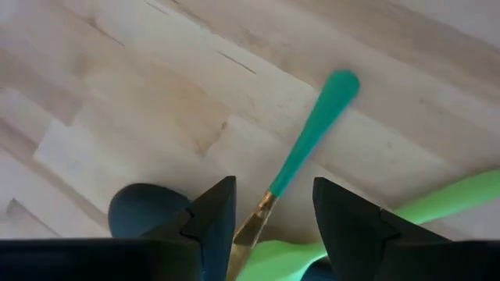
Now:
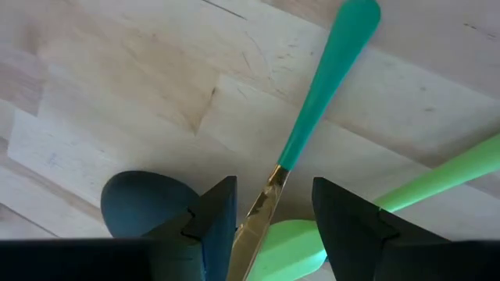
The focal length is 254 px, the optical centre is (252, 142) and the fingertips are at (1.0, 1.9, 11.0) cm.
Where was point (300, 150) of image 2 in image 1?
[288, 181]
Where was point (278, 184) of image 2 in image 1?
[267, 208]
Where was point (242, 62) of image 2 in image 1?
[250, 105]
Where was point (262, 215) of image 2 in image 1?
[252, 232]
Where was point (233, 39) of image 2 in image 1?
[245, 87]
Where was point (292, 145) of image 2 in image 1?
[282, 177]
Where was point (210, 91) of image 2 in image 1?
[220, 125]
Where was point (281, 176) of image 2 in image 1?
[270, 201]
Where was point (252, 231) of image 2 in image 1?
[243, 245]
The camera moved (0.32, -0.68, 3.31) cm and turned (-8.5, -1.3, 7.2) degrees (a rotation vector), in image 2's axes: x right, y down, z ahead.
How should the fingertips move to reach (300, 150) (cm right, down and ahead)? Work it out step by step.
Same point in image 1: (288, 181)
Lens distortion: small
Without the rotation = (288, 181) rotated by (8.5, 1.3, -7.2) degrees = (296, 138)
Shift in y = 138 - 150 = -12 px
Pixels from centre = 138 - 142 = -4 px
Depth = (focal length * move down - pixels from centre * move ahead) / shift = (254 * (-0.68) - (-4) * 3.31) / (-12) = (-172.72 - (-13.24)) / (-12) = -159.48 / (-12) = 13.3 cm
Right of the camera = (x - centre x) * depth / focal length = (300 - 252) * 13.3 / 254 = 2.5 cm
Down from the camera = (y - centre y) * depth / focal length = (150 - 142) * 13.3 / 254 = 0.4 cm
From the fingertips = (right, down, depth) - fingertips = (2.5, 0.4, 13.3) - (1.0, 1.9, 11.0) = (1.5, -1.5, 2.3) cm
Between the fingers? no
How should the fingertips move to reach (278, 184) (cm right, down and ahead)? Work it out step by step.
Same point in image 1: (267, 208)
Lens distortion: small
Without the rotation = (267, 208) rotated by (8.5, 1.3, -7.2) degrees = (278, 166)
Shift in y = 166 - 184 = -18 px
Pixels from centre = 166 - 142 = 24 px
Depth = (focal length * move down - pixels from centre * move ahead) / shift = (254 * (-0.68) - 24 * 3.31) / (-18) = (-172.72 - 79.44) / (-18) = -252.16 / (-18) = 14.0 cm
Right of the camera = (x - centre x) * depth / focal length = (278 - 252) * 14.0 / 254 = 1.4 cm
Down from the camera = (y - centre y) * depth / focal length = (184 - 142) * 14.0 / 254 = 2.3 cm
From the fingertips = (right, down, depth) - fingertips = (1.4, 2.3, 14.0) - (1.0, 1.9, 11.0) = (0.4, 0.4, 3.0) cm
Between the fingers? no
